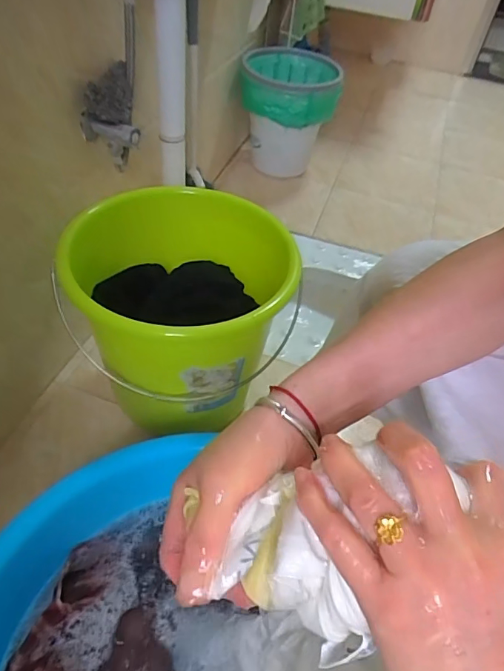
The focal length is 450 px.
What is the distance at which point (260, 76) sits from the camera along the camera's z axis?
3.661ft

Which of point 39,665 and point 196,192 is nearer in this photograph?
point 39,665

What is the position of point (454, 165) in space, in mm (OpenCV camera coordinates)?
(673, -565, 1508)

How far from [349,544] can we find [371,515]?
0.02m

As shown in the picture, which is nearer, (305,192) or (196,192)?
(196,192)

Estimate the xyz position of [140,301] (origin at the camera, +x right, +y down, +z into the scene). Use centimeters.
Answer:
(-15.9, -4.9, 64.5)

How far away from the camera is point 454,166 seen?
1.50 metres

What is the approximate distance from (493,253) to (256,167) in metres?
1.09

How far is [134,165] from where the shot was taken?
0.89 metres

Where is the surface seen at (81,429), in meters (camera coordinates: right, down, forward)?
(-0.276, 0.152, 0.736)

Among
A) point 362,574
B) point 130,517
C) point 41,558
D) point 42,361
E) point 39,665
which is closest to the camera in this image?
point 362,574

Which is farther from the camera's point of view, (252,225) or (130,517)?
(252,225)

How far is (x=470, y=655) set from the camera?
0.18 m

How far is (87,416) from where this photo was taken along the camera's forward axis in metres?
0.75

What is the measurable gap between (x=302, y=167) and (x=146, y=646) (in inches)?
49.77

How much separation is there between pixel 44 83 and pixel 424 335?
569 mm

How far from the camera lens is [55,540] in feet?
1.72

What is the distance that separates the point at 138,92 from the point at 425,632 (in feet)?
3.98

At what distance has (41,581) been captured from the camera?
51.5 cm

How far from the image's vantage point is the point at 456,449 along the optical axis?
0.35 m

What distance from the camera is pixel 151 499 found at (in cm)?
58.1

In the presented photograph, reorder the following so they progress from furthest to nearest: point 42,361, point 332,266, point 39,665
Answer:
point 332,266
point 42,361
point 39,665

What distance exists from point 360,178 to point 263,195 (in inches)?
13.48
